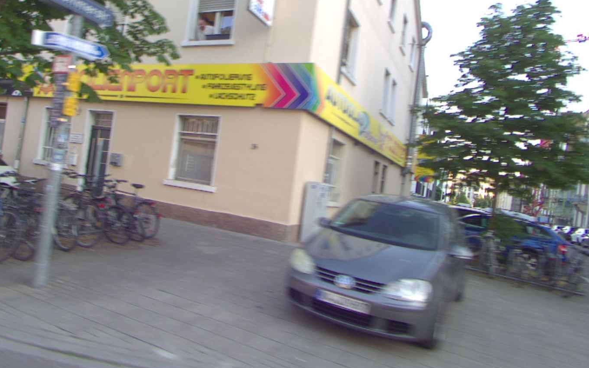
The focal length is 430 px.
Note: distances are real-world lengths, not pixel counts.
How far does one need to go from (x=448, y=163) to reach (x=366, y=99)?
4197 millimetres

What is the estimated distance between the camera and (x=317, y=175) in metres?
11.1

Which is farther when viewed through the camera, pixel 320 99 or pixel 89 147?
pixel 89 147

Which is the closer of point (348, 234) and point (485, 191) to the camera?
point (348, 234)

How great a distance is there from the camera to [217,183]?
10555 mm

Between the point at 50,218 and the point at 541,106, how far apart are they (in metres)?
11.2

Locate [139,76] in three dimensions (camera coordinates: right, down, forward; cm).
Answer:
(-431, -287, 1154)

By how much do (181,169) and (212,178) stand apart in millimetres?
1254

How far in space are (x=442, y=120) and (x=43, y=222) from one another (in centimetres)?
1122

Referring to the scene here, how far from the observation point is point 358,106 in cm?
1337

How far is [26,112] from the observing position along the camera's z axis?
13553 mm

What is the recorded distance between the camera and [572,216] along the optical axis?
59.3 meters

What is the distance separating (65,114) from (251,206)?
5.83 metres

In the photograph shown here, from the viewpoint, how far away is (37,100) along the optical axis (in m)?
13.4

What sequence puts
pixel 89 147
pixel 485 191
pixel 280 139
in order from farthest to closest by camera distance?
pixel 485 191, pixel 89 147, pixel 280 139

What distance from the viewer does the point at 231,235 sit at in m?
9.89

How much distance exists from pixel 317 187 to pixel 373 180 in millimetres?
8130

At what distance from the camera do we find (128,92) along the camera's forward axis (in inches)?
459

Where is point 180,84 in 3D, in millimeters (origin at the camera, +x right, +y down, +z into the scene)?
(-2988, -2505, 10974)

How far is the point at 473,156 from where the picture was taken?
12892 mm

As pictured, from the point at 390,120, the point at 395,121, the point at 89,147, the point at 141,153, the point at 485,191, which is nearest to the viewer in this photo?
the point at 141,153

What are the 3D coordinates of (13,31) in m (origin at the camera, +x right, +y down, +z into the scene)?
(-5.02, -2.63, 7.24)
